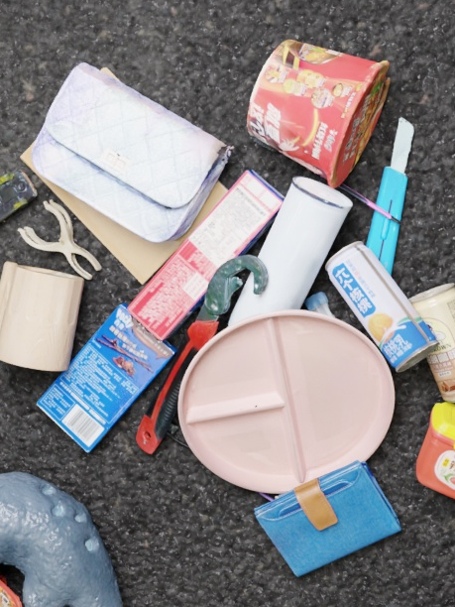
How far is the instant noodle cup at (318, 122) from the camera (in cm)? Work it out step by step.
Endpoints: (385, 60), (329, 185)
Actual size: about 14.2 cm
Size in pixels = sqrt((385 - 329)^2 + (185 - 60)^2) = 137 px
Focal length: about 910 px
Depth = focal length * actual size / size in pixels = 910 * 14.2 / 137 = 94.3 cm
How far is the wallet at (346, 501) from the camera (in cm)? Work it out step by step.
Endpoints: (272, 543), (383, 492)
Actual size: about 13.3 cm
Size in pixels = sqrt((383 - 272)^2 + (543 - 492)^2) = 122 px
Depth = focal length * actual size / size in pixels = 910 * 13.3 / 122 = 99.2 cm
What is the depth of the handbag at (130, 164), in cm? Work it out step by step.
Endpoints: (48, 109), (203, 204)
Actual size: about 19.9 cm
Size in pixels = sqrt((203 - 48)^2 + (204 - 109)^2) = 182 px
Depth = focal length * actual size / size in pixels = 910 * 19.9 / 182 = 99.5 cm
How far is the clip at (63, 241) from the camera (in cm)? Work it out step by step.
Endpoints: (31, 227), (86, 279)
Actual size: about 8.7 cm
Size in pixels = sqrt((86 - 31)^2 + (279 - 227)^2) = 76 px
Depth = focal length * actual size / size in pixels = 910 * 8.7 / 76 = 104.2 cm
